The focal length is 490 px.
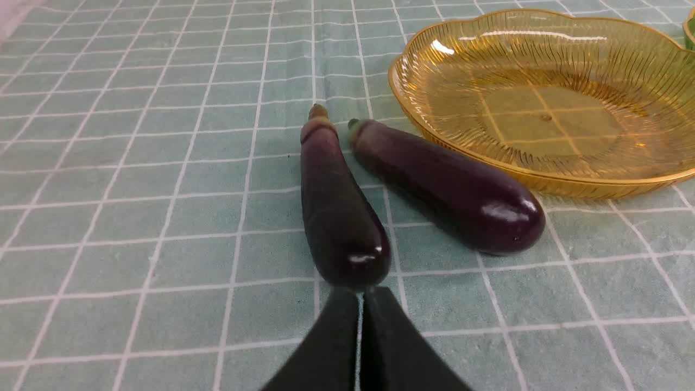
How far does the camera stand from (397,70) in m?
0.377

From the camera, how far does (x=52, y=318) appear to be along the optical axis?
25.6 centimetres

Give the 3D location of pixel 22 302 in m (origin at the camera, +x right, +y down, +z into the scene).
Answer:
(-0.176, 0.054, 0.265)

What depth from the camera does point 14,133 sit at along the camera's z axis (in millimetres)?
386

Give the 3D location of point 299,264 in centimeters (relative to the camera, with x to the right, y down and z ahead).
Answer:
(-2.9, 3.6, 28.0)

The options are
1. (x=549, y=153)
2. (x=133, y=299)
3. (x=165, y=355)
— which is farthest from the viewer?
(x=549, y=153)

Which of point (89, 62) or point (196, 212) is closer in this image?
point (196, 212)

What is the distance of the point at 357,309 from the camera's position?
0.334 feet

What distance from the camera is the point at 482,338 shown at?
24.3 centimetres

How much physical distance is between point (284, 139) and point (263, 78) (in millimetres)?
102

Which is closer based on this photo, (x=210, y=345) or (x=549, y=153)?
(x=210, y=345)

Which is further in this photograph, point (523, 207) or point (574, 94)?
point (574, 94)

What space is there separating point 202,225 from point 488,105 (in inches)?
9.67

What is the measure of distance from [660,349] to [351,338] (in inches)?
8.44

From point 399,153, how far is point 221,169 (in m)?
0.130

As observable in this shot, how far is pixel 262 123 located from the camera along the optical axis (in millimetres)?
390

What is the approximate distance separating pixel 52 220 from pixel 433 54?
0.315 m

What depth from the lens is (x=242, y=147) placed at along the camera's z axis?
14.38 inches

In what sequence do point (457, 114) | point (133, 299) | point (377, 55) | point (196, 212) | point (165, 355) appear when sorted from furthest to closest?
1. point (377, 55)
2. point (457, 114)
3. point (196, 212)
4. point (133, 299)
5. point (165, 355)

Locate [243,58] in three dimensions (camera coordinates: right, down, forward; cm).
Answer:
(-10.3, -14.0, 47.8)

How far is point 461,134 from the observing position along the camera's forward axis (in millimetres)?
369

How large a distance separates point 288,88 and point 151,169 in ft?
0.465

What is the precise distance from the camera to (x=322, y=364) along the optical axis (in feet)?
0.265
